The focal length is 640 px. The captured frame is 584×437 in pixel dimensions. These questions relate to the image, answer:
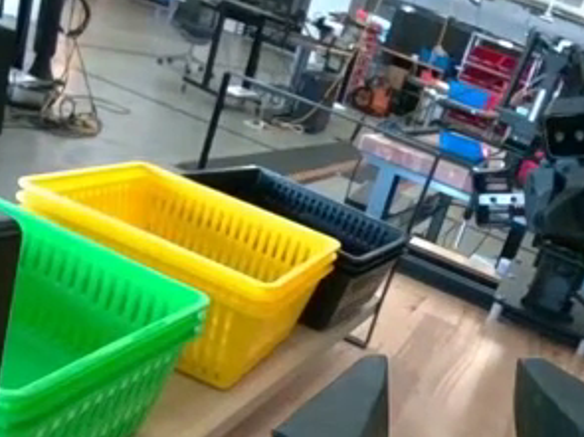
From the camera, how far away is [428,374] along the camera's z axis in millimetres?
525

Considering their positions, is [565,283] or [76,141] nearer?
[565,283]

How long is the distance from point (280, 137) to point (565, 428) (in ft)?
14.156

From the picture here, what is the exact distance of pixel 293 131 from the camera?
4.585 meters

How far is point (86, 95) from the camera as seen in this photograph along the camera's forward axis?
4.343m

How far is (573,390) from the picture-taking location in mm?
83

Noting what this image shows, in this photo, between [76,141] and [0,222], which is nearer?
[0,222]

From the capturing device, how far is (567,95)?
563 millimetres

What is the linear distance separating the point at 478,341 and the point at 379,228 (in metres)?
0.188

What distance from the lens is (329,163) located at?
4064mm

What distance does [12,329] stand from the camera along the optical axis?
33.0 centimetres

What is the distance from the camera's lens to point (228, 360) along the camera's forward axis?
34.3cm

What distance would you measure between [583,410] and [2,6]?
414.2 centimetres

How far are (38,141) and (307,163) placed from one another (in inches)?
55.85

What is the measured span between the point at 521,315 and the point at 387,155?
109.0cm

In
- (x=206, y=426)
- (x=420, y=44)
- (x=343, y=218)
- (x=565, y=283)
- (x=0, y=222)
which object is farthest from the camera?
(x=420, y=44)

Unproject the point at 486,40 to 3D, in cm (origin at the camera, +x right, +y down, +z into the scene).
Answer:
(120.5, -110.4, 392.5)

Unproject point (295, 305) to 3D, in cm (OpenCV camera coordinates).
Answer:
(0.3, 5.2, 38.3)

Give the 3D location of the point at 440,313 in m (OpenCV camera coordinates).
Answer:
(0.161, 0.103, 0.675)

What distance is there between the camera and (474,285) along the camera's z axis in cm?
75.3

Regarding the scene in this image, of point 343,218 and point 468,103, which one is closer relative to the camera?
point 343,218

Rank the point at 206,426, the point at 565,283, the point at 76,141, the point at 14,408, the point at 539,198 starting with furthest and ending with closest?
the point at 76,141
the point at 565,283
the point at 539,198
the point at 206,426
the point at 14,408

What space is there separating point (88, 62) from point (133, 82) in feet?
1.219
